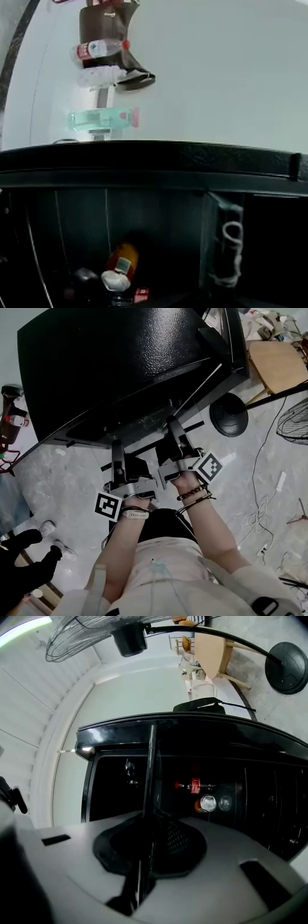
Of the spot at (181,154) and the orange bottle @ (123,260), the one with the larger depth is the orange bottle @ (123,260).
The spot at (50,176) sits 14 centimetres from the camera.
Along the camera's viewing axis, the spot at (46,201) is 43 centimetres out.
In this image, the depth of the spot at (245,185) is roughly 11 centimetres.
